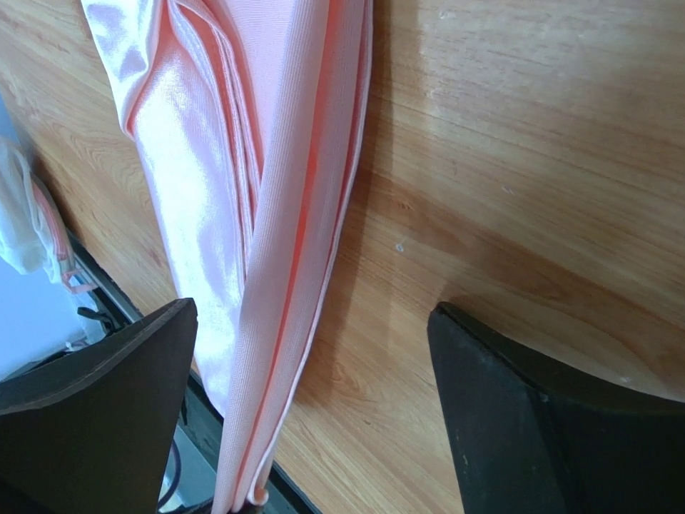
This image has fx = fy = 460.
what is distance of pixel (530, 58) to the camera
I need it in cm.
~10.1cm
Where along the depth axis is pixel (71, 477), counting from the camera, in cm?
~7.2cm
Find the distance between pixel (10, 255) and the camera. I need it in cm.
~47.8cm
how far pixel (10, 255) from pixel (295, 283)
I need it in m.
~0.477m
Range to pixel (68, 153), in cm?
~39.6cm
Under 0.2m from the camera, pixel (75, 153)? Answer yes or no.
No
